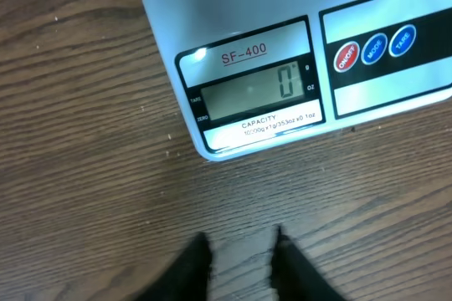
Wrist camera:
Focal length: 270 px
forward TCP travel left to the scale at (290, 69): 7.3 cm.
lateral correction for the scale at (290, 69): Right.
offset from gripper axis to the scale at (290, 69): 2.3 cm to the right; 4.8 cm up.
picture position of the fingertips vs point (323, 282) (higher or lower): Higher.
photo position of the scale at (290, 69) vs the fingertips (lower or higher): Higher.
